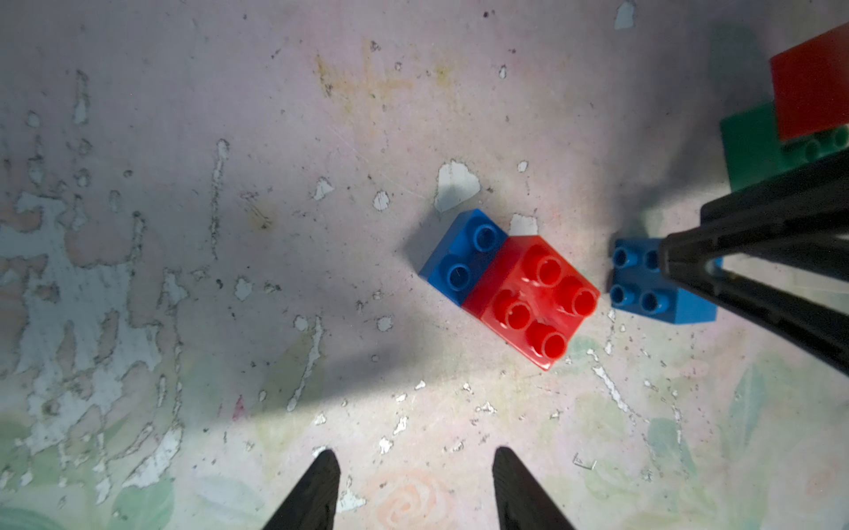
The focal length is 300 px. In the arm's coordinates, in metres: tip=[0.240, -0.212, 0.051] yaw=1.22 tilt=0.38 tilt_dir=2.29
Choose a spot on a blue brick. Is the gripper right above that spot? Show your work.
Blue brick: at (461, 258)
Where the gripper would land: (398, 393)
Error right in the picture ≈ 0.020 m
Error up in the picture ≈ 0.056 m
Picture right, in the arm's axes = (cos(yaw), sin(yaw)) = (cos(1.22), sin(1.22)) = (0.344, 0.939)
Picture up, in the arm's axes = (-sin(yaw), cos(yaw)) = (-0.939, 0.344)
Move = error right × picture right + error up × picture up = 0.020 × (0.344, 0.939) + 0.056 × (-0.939, 0.344) = (-0.046, 0.038) m
Goal = tip + move = (0.240, -0.212) + (-0.046, 0.038) = (0.194, -0.174) m
Distance to move = √((-0.046)² + 0.038²) = 0.060 m
Lined up (within 0.02 m)? 0.060 ≥ 0.02, so no
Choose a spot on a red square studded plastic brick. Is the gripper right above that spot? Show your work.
Red square studded plastic brick: at (532, 297)
Where the gripper would land: (398, 393)
Error right in the picture ≈ 0.038 m
Error up in the picture ≈ 0.046 m
Picture right, in the arm's axes = (cos(yaw), sin(yaw)) = (cos(1.22), sin(1.22)) = (0.344, 0.939)
Picture up, in the arm's axes = (-sin(yaw), cos(yaw)) = (-0.939, 0.344)
Move = error right × picture right + error up × picture up = 0.038 × (0.344, 0.939) + 0.046 × (-0.939, 0.344) = (-0.030, 0.052) m
Goal = tip + move = (0.240, -0.212) + (-0.030, 0.052) = (0.210, -0.160) m
Distance to move = √((-0.030)² + 0.052²) = 0.060 m
Lined up (within 0.02 m)? 0.060 ≥ 0.02, so no
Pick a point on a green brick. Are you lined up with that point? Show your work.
Green brick: at (759, 159)
Where the gripper would land: (398, 393)
Error right in the picture ≈ 0.159 m
Error up in the picture ≈ 0.095 m
Picture right, in the arm's axes = (cos(yaw), sin(yaw)) = (cos(1.22), sin(1.22)) = (0.344, 0.939)
Picture up, in the arm's axes = (-sin(yaw), cos(yaw)) = (-0.939, 0.344)
Move = error right × picture right + error up × picture up = 0.159 × (0.344, 0.939) + 0.095 × (-0.939, 0.344) = (-0.035, 0.182) m
Goal = tip + move = (0.240, -0.212) + (-0.035, 0.182) = (0.205, -0.030) m
Distance to move = √((-0.035)² + 0.182²) = 0.185 m
Lined up (within 0.02 m)? 0.185 ≥ 0.02, so no
